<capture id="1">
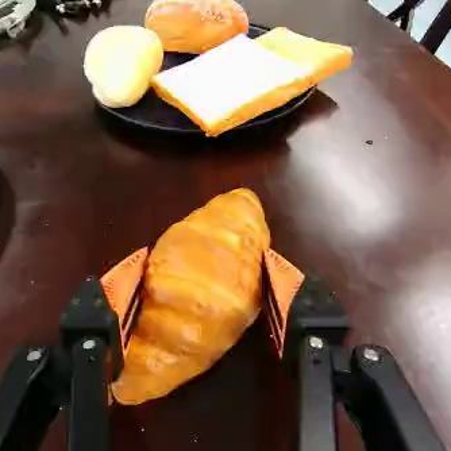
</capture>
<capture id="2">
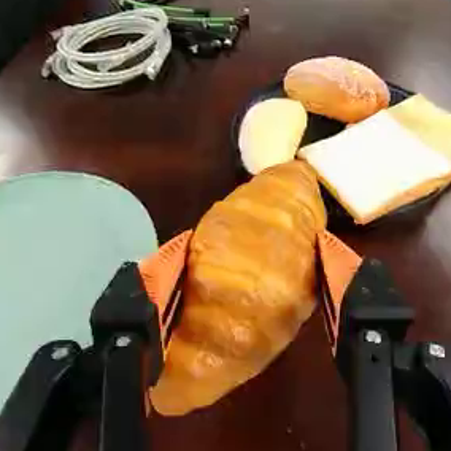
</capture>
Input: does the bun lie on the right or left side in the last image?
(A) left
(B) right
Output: B
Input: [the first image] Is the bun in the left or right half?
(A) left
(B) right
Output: A
